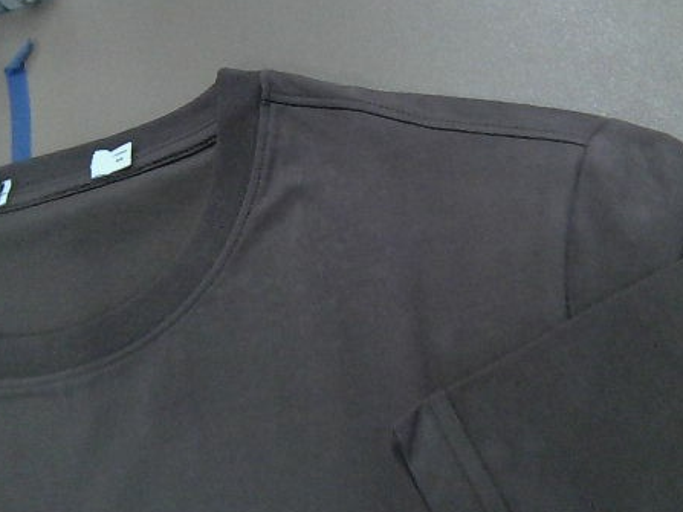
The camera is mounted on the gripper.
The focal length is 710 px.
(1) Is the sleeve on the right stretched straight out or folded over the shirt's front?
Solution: Folded over the front
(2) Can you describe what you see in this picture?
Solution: A dark short-sleeved shirt with a round neckline lies on a plain light surface, with a blue strip partly visible at the upper left.
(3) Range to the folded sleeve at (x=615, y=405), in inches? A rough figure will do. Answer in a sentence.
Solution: From where the picture was taken, the folded sleeve at (x=615, y=405) is about 9 in away.
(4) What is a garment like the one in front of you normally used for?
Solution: It is worn to cover the upper body.
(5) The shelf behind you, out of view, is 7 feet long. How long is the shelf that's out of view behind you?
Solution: The shelf is 7 feet long.
